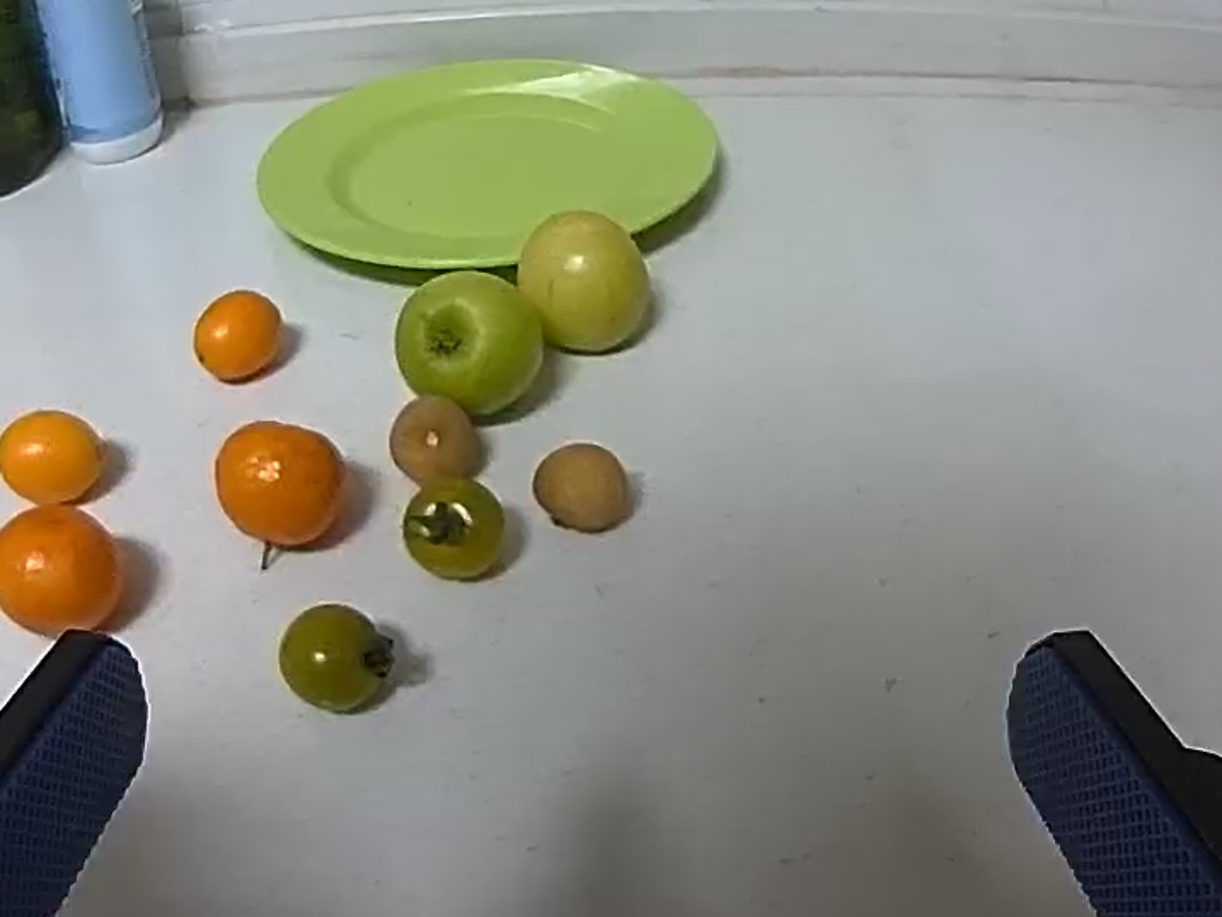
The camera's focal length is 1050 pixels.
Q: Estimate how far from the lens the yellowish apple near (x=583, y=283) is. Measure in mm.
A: 376 mm.
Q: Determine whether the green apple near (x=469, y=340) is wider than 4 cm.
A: Yes.
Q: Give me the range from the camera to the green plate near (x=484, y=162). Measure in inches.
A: 20.7 in.
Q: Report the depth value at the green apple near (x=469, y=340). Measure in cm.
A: 34.5 cm.
